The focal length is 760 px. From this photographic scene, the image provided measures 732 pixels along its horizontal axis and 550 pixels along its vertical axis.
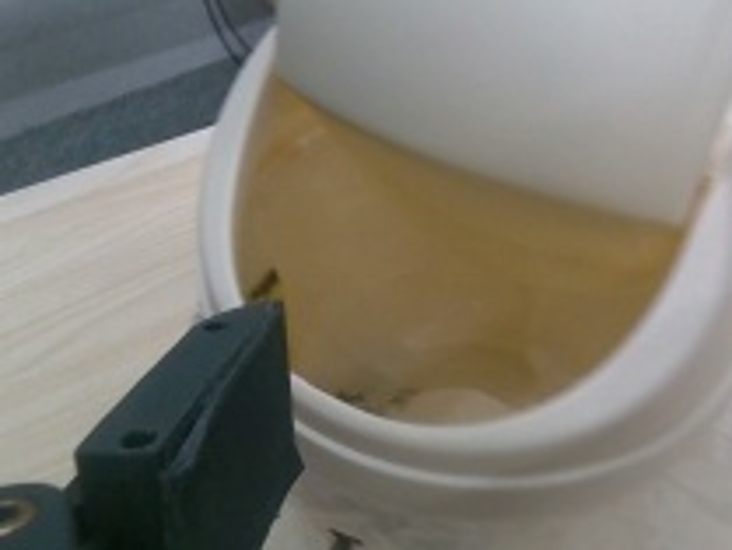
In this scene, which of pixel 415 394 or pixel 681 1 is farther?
pixel 415 394

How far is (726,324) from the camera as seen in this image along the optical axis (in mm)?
136

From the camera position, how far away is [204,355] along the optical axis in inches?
3.43

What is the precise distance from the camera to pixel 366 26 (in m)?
0.138

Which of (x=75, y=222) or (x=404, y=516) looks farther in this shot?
(x=75, y=222)

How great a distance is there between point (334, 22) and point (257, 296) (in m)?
0.079

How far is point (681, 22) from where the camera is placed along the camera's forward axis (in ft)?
0.383

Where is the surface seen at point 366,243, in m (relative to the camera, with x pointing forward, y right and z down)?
(0.247, 0.001, -0.010)

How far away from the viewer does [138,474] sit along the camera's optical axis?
2.70 inches

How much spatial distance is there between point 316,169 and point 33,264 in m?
0.210

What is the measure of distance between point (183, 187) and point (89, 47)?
4.725 ft

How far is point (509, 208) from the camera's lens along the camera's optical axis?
0.478 ft

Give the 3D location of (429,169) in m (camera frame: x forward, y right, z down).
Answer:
(0.143, 0.012, -0.020)

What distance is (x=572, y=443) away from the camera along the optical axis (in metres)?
0.134

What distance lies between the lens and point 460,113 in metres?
0.130

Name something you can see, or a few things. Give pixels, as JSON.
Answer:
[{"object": "bin", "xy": [492, 320]}]

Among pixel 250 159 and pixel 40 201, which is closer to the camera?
pixel 250 159
